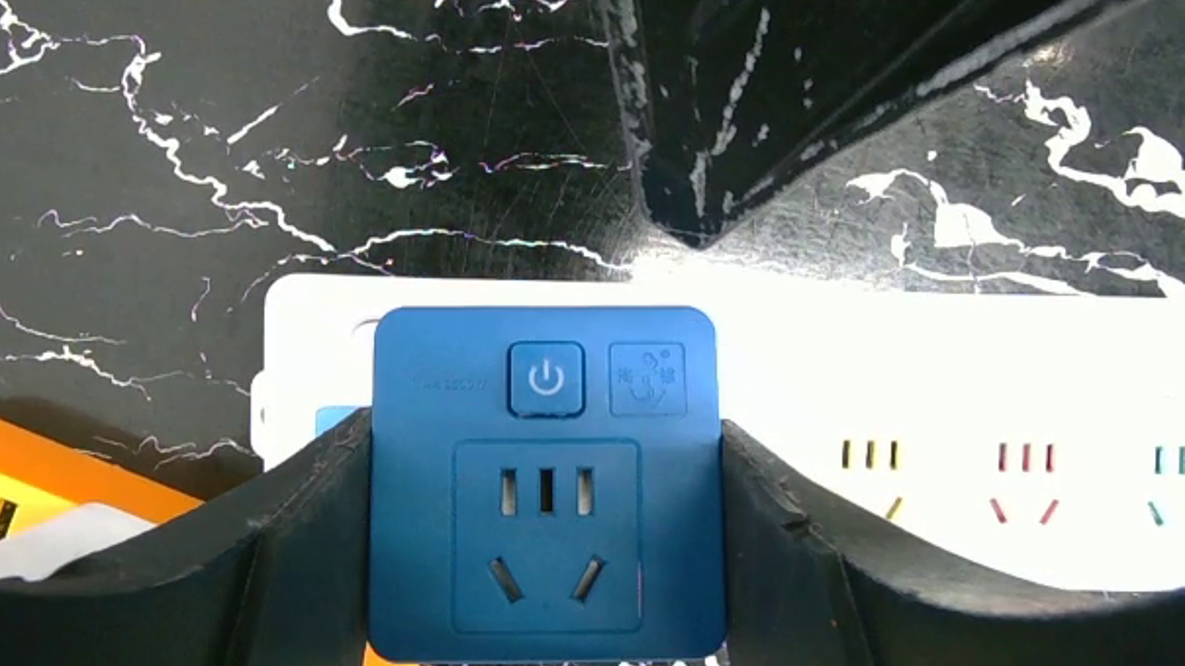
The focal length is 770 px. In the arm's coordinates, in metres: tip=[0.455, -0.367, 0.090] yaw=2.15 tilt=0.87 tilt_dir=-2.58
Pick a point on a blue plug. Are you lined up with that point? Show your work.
Blue plug: at (547, 510)
Where the gripper would land if lowered vertically: (551, 441)
Error right in the image ≈ -0.001 m
Error up in the image ≈ -0.009 m
Image right, in the arm's axes = (cos(yaw), sin(yaw)) = (cos(2.15), sin(2.15)) = (-0.547, 0.837)
Image up, in the arm's axes = (-sin(yaw), cos(yaw)) = (-0.837, -0.547)
Move = error right × image right + error up × image up = -0.001 × (-0.547, 0.837) + (-0.009) × (-0.837, -0.547) = (0.008, 0.004) m
New position = tip + move = (0.455, -0.367) + (0.008, 0.004) = (0.463, -0.363) m
Length of the move = √(0.008² + 0.004²) = 0.009 m
Lined up (within 0.02 m)? 0.009 < 0.02, so yes
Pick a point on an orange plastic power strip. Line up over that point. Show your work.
Orange plastic power strip: at (2, 480)
Where the gripper would land if lowered vertically: (551, 441)
Error right in the image ≈ -0.137 m
Error up in the image ≈ -0.018 m
Image right, in the arm's axes = (cos(yaw), sin(yaw)) = (cos(2.15), sin(2.15)) = (-0.547, 0.837)
Image up, in the arm's axes = (-sin(yaw), cos(yaw)) = (-0.837, -0.547)
Move = error right × image right + error up × image up = -0.137 × (-0.547, 0.837) + (-0.018) × (-0.837, -0.547) = (0.090, -0.105) m
New position = tip + move = (0.455, -0.367) + (0.090, -0.105) = (0.545, -0.472) m
Length of the move = √(0.090² + (-0.105)²) = 0.138 m
Lined up before the move (within 0.02 m)? 0.138 ≥ 0.02, so no
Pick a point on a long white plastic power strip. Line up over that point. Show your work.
Long white plastic power strip: at (1009, 428)
Where the gripper would land if lowered vertically: (551, 441)
Error right in the image ≈ 0.121 m
Error up in the image ≈ -0.001 m
Image right, in the arm's axes = (cos(yaw), sin(yaw)) = (cos(2.15), sin(2.15)) = (-0.547, 0.837)
Image up, in the arm's axes = (-sin(yaw), cos(yaw)) = (-0.837, -0.547)
Move = error right × image right + error up × image up = 0.121 × (-0.547, 0.837) + (-0.001) × (-0.837, -0.547) = (-0.065, 0.102) m
New position = tip + move = (0.455, -0.367) + (-0.065, 0.102) = (0.390, -0.265) m
Length of the move = √((-0.065)² + 0.102²) = 0.121 m
Lined up before the move (within 0.02 m)? 0.121 ≥ 0.02, so no
